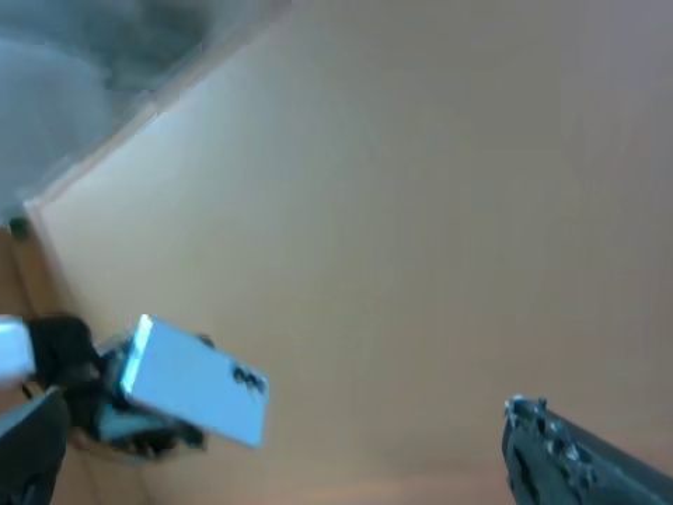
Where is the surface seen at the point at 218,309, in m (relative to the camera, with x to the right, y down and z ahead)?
(-0.225, 0.108, 0.843)

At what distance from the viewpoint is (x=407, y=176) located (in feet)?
2.124

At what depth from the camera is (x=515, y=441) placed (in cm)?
9.5

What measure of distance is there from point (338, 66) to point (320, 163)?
14.1 cm

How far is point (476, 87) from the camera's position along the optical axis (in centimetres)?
59.1

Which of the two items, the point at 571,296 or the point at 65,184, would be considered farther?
the point at 65,184

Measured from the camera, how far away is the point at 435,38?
1.968 ft

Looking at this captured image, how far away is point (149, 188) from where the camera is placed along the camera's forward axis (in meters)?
0.867

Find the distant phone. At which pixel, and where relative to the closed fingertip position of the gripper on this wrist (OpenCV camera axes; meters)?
[194,382], offset (-0.114, 0.079, 0.292)

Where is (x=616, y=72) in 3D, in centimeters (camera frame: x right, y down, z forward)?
(30.5, -19.8, 53.1)

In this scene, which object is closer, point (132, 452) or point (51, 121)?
point (132, 452)

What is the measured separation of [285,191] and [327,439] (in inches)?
16.93

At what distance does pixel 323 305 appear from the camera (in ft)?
2.433

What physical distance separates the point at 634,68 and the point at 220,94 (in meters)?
0.569

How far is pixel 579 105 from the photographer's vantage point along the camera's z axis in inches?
21.65

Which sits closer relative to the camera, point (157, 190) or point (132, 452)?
point (132, 452)

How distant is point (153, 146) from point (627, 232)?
30.07 inches

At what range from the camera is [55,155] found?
2.047 meters
